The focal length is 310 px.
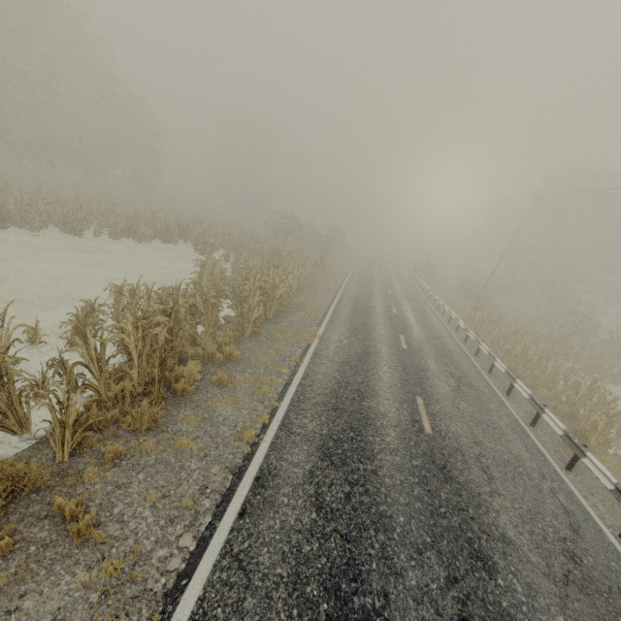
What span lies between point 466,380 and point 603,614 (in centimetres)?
773

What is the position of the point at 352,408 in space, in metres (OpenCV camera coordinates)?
(1.08, 2.53, 7.97)

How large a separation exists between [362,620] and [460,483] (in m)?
3.65

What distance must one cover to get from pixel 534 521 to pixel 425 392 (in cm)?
422

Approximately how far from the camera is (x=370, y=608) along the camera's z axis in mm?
3871

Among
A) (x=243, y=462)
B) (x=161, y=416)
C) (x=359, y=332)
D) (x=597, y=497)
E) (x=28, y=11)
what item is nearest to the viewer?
(x=243, y=462)

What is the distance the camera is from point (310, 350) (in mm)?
10812

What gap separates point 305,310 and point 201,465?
10.4m

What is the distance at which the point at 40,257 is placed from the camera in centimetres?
1448

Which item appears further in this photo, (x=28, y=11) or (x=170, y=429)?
(x=28, y=11)

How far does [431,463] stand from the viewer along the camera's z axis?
6762 millimetres

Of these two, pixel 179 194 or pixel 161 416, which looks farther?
pixel 179 194

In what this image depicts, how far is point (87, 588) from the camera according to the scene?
3.53 meters

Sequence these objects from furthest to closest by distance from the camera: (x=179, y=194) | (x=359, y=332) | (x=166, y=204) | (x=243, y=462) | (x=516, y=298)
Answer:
(x=179, y=194), (x=516, y=298), (x=166, y=204), (x=359, y=332), (x=243, y=462)

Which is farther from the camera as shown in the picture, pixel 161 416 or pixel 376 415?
pixel 376 415

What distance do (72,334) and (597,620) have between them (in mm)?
11409

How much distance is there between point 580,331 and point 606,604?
2762 cm

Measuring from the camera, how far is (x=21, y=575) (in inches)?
135

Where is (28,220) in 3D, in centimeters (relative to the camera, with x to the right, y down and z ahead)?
(-1418, -451, 1562)

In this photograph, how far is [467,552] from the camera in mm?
4957

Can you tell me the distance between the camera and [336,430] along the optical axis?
7.01 metres

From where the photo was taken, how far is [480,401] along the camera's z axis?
10.6 meters
